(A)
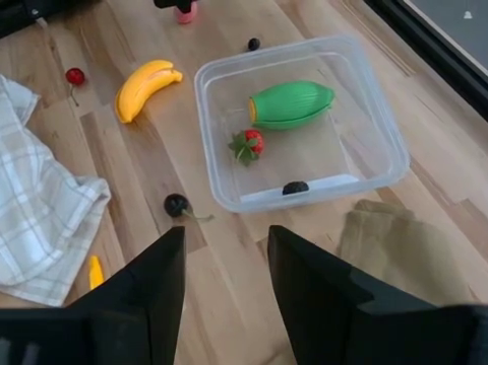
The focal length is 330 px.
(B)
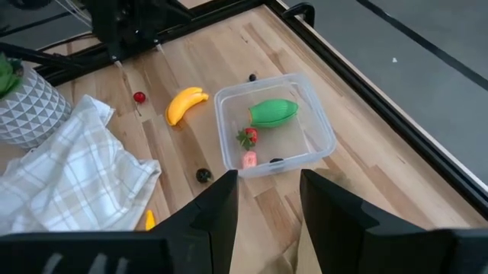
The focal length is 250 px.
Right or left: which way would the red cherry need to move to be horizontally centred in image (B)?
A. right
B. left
A
